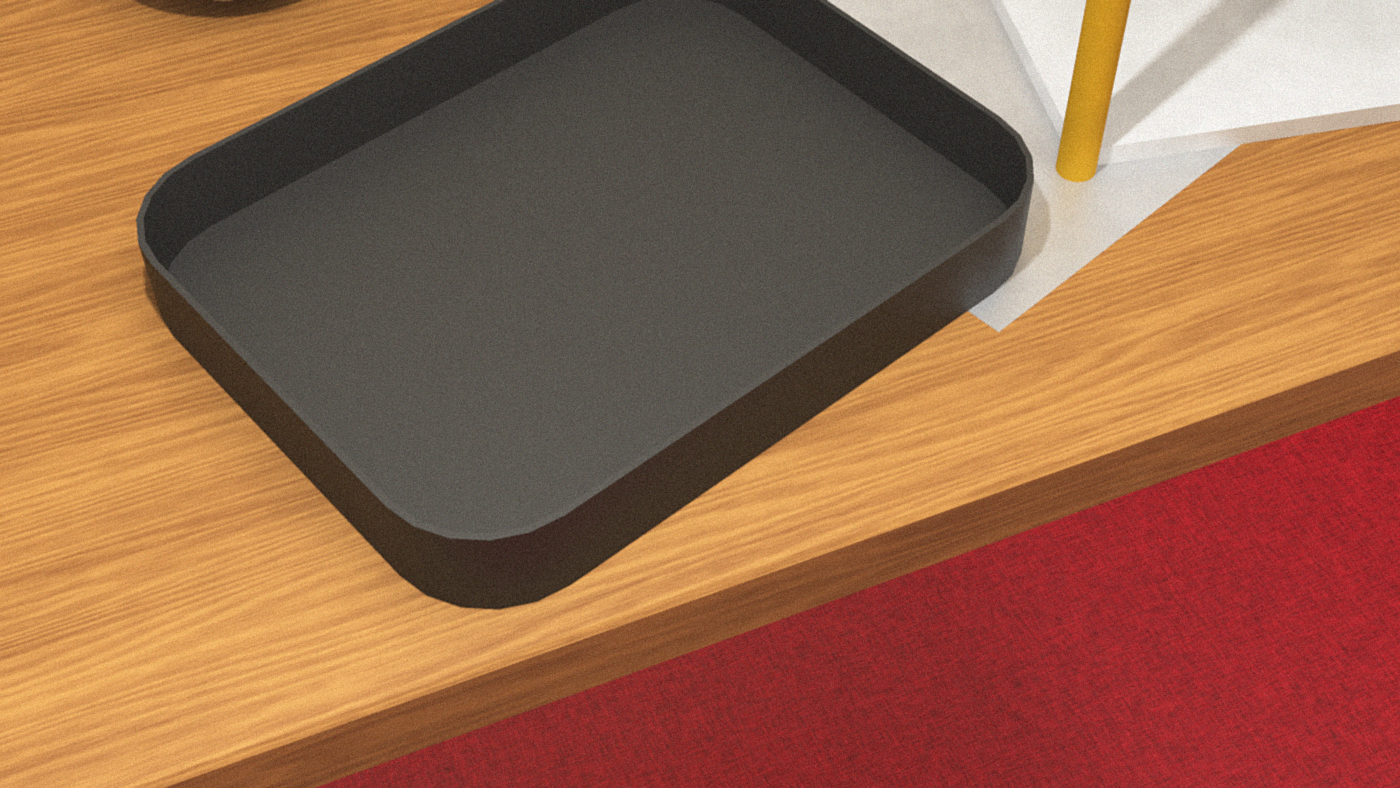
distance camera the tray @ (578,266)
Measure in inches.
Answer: 24.5
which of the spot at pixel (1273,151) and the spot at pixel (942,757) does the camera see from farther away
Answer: spot at pixel (942,757)
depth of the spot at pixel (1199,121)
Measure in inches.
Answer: 26.0
